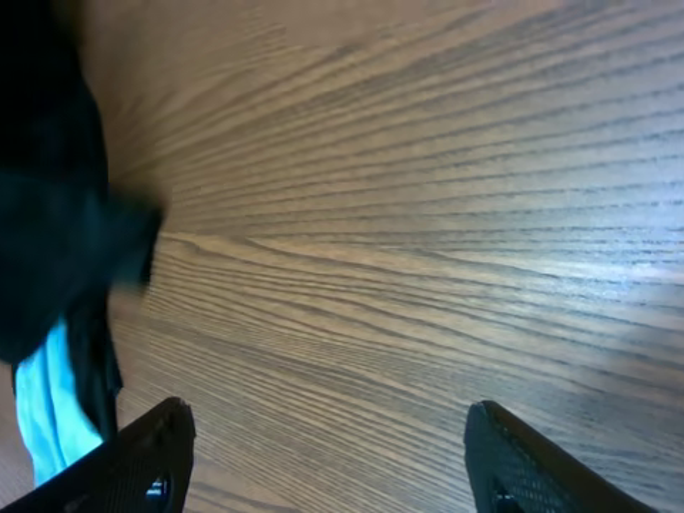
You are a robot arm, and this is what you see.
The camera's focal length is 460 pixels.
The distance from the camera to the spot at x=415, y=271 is two hundred forty-four millimetres.
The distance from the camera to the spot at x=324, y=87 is two hundred eighty-four millimetres.
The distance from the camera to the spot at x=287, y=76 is three hundred two millimetres.
